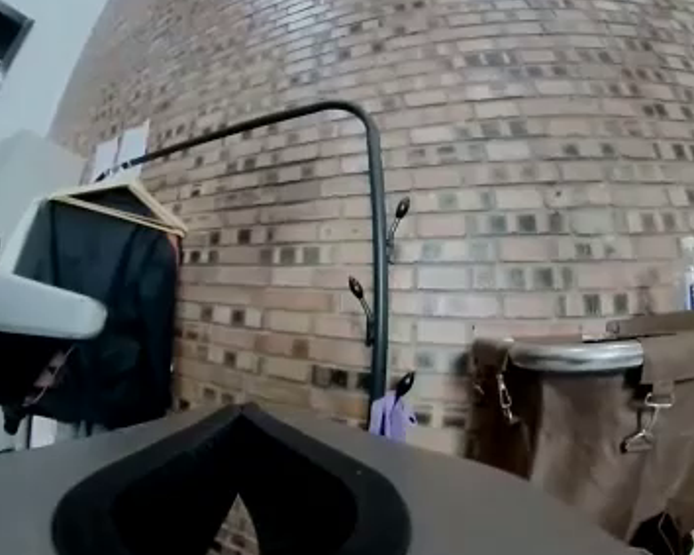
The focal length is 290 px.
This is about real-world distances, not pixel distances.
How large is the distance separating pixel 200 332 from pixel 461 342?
708 millimetres

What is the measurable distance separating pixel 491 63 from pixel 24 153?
190.7cm

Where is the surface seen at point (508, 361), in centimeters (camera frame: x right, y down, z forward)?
(19.1, 9.7, 34.8)

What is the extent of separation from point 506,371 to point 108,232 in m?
0.96

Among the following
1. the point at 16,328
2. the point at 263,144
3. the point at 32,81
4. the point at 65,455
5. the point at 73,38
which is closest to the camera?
the point at 65,455

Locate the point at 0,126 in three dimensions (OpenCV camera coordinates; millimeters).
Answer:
(-2306, -1068, 983)

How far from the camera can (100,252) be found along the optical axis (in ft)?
2.12

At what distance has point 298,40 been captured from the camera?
2.977 ft

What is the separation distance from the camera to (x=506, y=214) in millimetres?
703

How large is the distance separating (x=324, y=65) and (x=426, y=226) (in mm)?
635

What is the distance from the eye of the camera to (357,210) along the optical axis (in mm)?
779

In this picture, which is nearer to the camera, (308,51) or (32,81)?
(308,51)

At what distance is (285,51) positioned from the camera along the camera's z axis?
0.91 m

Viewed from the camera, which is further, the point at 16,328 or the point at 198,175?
the point at 198,175

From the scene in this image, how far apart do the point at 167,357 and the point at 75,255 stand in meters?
0.41

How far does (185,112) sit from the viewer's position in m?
0.98

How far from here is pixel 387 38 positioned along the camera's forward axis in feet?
2.73

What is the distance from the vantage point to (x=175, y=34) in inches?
43.76

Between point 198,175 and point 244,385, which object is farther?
point 198,175

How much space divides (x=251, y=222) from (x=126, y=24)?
2147mm

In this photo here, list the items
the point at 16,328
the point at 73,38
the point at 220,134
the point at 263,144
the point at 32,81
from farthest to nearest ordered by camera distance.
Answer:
the point at 73,38 → the point at 32,81 → the point at 263,144 → the point at 220,134 → the point at 16,328

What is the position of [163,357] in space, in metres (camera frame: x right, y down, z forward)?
(-0.531, 0.256, 0.762)

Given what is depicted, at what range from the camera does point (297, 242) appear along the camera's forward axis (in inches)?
31.55
